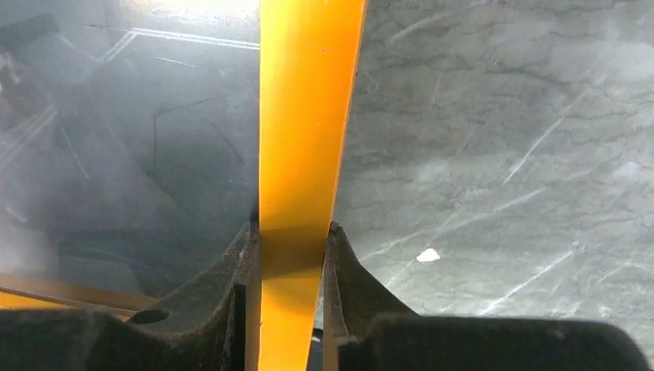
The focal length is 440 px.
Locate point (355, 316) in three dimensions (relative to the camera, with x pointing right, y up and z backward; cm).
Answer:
(0.2, -1.0, -3.4)

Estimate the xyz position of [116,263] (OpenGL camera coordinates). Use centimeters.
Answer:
(-10.3, -3.8, -21.4)

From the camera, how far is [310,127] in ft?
0.360

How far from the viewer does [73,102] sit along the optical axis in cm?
15.3

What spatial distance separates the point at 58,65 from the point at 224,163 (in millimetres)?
64

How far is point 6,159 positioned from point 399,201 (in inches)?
6.26

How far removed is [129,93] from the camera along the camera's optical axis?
0.489ft

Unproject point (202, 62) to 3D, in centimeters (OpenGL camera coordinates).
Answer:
(-4.0, 3.9, -14.0)

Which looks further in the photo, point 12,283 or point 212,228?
point 12,283

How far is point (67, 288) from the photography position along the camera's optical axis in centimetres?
22.9

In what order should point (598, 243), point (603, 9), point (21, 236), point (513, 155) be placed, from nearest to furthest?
point (603, 9) → point (513, 155) → point (598, 243) → point (21, 236)

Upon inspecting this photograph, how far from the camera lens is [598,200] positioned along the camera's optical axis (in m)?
0.168

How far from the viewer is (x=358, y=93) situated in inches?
5.72

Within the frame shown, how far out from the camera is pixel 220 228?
0.191 m

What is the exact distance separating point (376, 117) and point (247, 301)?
8.8 cm

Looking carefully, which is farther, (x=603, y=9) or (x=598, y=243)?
(x=598, y=243)

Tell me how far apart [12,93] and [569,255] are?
22.6 cm

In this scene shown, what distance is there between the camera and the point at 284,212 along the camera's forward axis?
0.130 metres

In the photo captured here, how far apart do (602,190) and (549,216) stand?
21 millimetres

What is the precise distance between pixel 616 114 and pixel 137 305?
23.1cm

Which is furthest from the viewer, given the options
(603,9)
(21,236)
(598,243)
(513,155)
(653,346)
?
(653,346)

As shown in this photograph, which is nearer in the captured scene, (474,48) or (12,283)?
(474,48)

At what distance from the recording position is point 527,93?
0.141 metres
